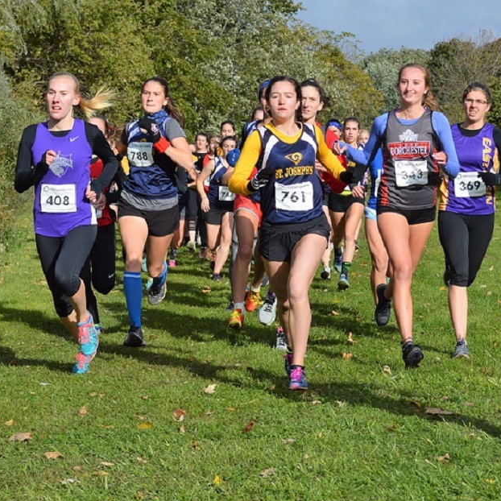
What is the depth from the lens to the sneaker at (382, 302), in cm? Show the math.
Opposite edges: (384, 283), (381, 326)
Actual size parallel to the image plane ≈ 25.3 cm
Size in the image = √((384 - 381)² + (326 - 283)²) = 43 px
Focal length ≈ 1200 px
Depth = focal length · actual size / size in the image = 1200 · 25.3 / 43 = 706.0 cm
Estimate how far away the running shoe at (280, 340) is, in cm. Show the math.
Opposite edges: (281, 326), (281, 351)
Actual size parallel to the image plane ≈ 15.1 cm
Size in the image = 351 - 326 = 25 px
Depth = focal length · actual size / size in the image = 1200 · 15.1 / 25 = 724.8 cm
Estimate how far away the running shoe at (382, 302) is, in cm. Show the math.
Opposite edges: (384, 283), (381, 326)
Actual size parallel to the image plane ≈ 25.3 cm
Size in the image = √((384 - 381)² + (326 - 283)²) = 43 px
Depth = focal length · actual size / size in the image = 1200 · 25.3 / 43 = 706.0 cm
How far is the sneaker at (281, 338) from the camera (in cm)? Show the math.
Opposite edges: (281, 326), (281, 351)
Actual size parallel to the image plane ≈ 15.1 cm
Size in the image = 351 - 326 = 25 px
Depth = focal length · actual size / size in the image = 1200 · 15.1 / 25 = 724.8 cm
